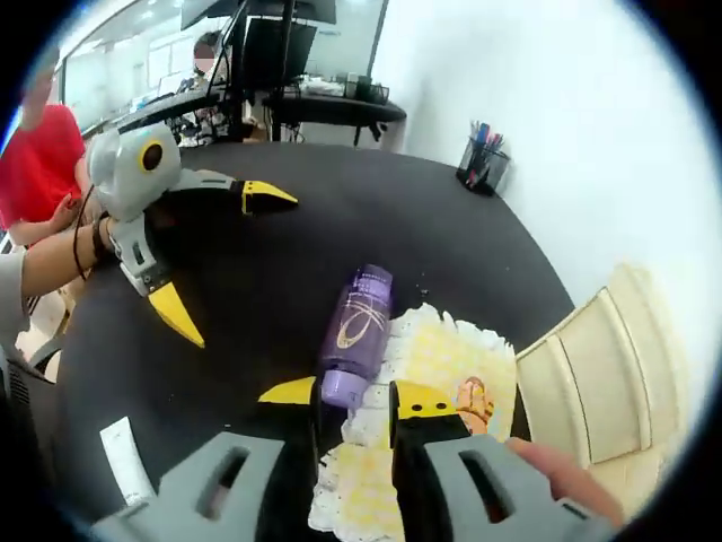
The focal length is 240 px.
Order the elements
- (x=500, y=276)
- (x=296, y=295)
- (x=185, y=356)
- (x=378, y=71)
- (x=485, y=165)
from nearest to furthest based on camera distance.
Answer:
(x=185, y=356) < (x=296, y=295) < (x=500, y=276) < (x=485, y=165) < (x=378, y=71)

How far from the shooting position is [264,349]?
0.16 m

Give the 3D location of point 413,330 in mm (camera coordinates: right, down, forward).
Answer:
(41, 45, 170)

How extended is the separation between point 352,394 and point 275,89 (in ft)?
3.05

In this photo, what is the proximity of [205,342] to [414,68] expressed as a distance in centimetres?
125.6

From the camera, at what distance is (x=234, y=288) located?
0.19m

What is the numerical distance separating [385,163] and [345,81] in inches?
32.77

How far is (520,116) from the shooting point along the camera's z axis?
33.9 cm

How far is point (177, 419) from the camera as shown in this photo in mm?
106

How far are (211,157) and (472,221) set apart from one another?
18.72 inches

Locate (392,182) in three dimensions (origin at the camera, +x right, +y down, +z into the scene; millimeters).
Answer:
(56, -143, 368)

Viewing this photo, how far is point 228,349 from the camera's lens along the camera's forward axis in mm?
153

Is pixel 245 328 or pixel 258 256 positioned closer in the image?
pixel 245 328

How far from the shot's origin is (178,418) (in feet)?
0.35

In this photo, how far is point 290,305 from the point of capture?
19.0 centimetres

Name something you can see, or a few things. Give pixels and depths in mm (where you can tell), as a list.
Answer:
- cloth (451, 367): 152 mm
- chest (598, 373)
- paper slip (119, 457)

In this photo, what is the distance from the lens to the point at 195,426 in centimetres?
10.8

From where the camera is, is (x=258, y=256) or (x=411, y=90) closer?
(x=258, y=256)
